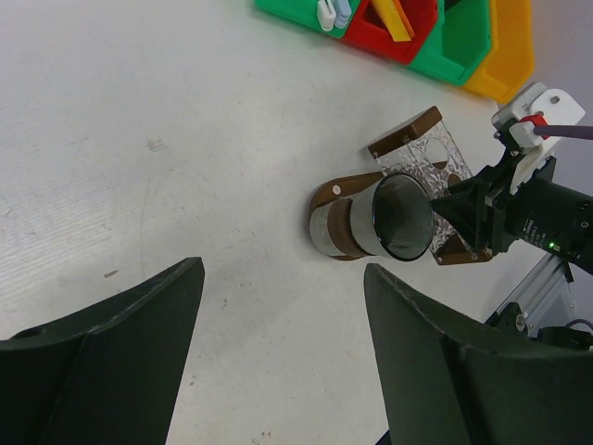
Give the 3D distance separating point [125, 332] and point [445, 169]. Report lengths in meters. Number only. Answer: 0.421
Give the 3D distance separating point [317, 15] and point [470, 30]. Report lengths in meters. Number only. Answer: 0.289
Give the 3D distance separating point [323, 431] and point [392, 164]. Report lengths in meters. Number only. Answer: 0.331
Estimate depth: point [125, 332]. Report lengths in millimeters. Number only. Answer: 84
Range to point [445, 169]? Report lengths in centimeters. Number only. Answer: 43.2
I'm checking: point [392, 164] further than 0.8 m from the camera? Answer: No.
